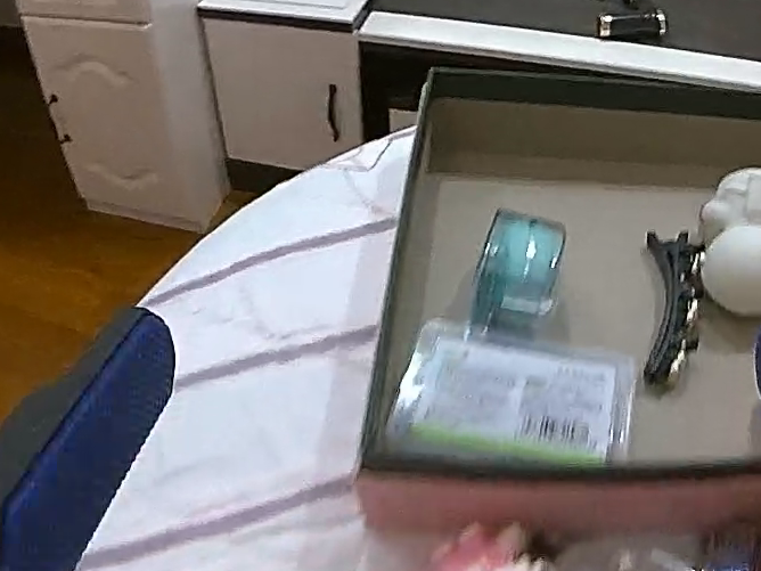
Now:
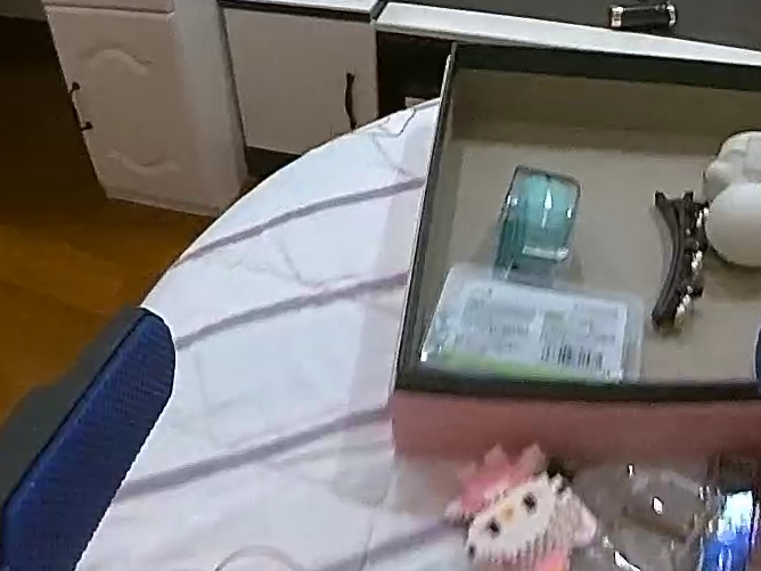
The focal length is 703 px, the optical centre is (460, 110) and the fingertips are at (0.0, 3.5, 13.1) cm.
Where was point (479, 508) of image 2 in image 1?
out of view
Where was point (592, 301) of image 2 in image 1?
[578, 364]
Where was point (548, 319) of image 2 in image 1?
[529, 386]
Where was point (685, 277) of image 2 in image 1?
[679, 329]
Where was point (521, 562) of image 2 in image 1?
out of view
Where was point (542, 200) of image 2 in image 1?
[524, 248]
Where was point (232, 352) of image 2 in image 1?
[194, 412]
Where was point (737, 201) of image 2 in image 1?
[737, 245]
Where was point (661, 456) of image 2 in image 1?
[651, 532]
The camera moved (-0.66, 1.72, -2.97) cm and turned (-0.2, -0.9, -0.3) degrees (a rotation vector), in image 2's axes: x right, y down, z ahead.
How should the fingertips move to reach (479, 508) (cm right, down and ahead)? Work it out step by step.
Same point in image 1: out of view, so can't triangulate
Estimated depth ≈ 23.0 cm
Right of the camera ≈ 0.7 cm
Down from the camera ≈ 14.7 cm
Offset = (right, down, depth) − fingertips = (0.7, 14.7, 23.0) − (0.0, 3.5, 13.1) = (0.7, 11.2, 9.9) cm
Between the fingers? no
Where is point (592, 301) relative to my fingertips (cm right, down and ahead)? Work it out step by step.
Same point in image 1: (578, 364)
Lens distortion: too large to triangulate
Estimated depth ≈ 28.9 cm
Right of the camera ≈ 5.7 cm
Down from the camera ≈ 8.2 cm
Offset = (right, down, depth) − fingertips = (5.7, 8.2, 28.9) − (0.0, 3.5, 13.1) = (5.7, 4.7, 15.8) cm
Between the fingers? no
